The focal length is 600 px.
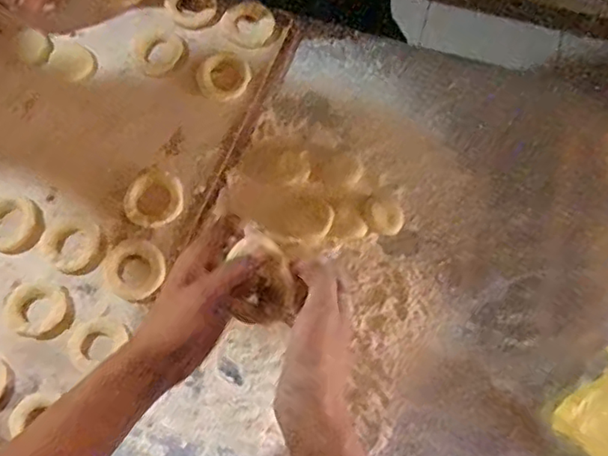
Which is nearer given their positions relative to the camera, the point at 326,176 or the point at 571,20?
the point at 326,176

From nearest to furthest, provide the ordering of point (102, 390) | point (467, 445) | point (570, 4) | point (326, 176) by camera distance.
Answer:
1. point (102, 390)
2. point (467, 445)
3. point (326, 176)
4. point (570, 4)

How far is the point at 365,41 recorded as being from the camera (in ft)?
2.659

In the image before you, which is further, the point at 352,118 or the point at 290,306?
the point at 352,118

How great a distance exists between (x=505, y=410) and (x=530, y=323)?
0.329 ft

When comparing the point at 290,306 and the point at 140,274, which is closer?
the point at 290,306

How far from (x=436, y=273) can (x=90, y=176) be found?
1.384 ft

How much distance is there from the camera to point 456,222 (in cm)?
72.7

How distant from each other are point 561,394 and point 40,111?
0.678 m

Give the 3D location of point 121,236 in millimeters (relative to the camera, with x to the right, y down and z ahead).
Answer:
(-211, 10, 668)

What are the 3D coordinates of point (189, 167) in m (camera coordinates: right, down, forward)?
(-0.137, -0.072, 0.699)

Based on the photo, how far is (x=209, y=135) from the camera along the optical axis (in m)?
0.715

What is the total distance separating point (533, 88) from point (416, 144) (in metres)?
0.225

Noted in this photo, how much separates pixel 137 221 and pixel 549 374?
1.588ft

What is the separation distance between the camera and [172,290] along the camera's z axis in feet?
1.583

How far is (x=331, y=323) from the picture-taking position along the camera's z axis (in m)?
0.455

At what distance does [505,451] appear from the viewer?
0.653 m

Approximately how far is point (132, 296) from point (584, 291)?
19.97 inches

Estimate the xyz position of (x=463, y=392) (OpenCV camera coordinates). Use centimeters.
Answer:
(16.8, 17.8, 67.3)

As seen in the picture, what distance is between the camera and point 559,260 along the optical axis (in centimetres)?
72.2

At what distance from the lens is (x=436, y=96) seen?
781mm

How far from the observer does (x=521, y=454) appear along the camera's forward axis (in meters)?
0.651

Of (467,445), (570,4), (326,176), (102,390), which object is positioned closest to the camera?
(102,390)
